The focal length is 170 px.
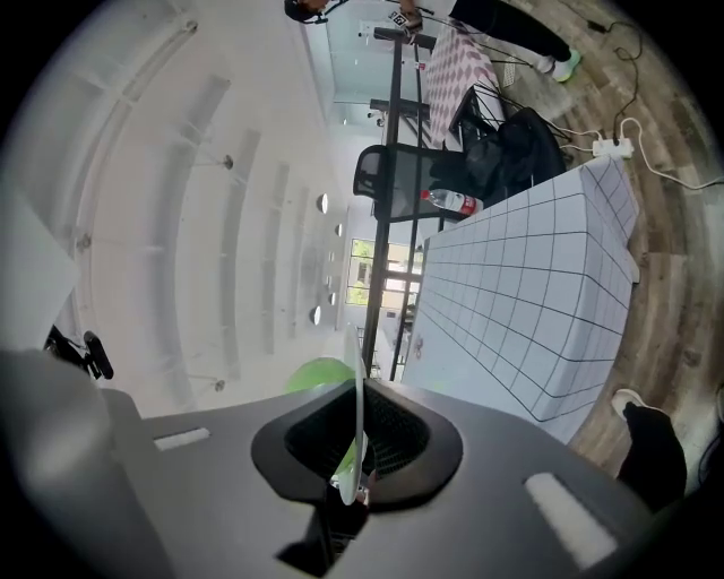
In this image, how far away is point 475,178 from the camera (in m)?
0.56

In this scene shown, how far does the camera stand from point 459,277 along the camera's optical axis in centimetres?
53.3

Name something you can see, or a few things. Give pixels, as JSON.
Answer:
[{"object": "plate", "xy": [360, 372]}]

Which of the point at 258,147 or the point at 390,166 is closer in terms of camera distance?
the point at 390,166

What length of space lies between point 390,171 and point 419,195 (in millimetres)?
212

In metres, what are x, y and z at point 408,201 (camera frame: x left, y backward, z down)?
(-0.233, -0.794, -0.462)

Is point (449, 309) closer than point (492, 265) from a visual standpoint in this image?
No

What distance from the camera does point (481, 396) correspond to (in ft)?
1.11

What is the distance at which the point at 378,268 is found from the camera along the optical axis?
1.01 meters

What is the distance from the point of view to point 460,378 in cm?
44.1

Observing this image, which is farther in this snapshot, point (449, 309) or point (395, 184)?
point (395, 184)

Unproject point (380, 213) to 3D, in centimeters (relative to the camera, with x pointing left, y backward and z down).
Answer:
(-9.0, -83.0, -41.0)

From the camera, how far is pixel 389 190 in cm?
81.3

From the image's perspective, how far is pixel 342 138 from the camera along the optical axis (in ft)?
10.45

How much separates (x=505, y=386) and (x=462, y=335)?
0.707ft

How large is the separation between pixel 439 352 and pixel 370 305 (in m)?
0.52

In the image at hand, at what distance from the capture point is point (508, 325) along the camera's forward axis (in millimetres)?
307

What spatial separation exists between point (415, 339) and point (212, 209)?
3.48 meters
